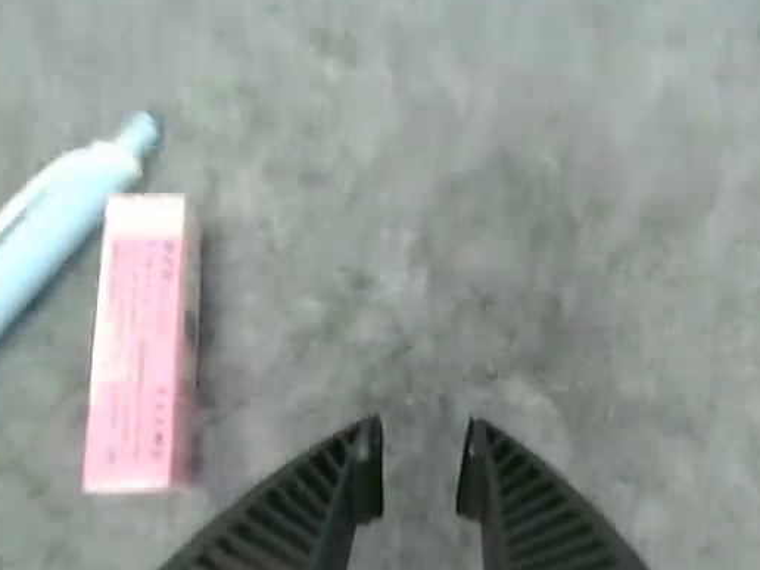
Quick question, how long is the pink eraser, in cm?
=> 6.0cm
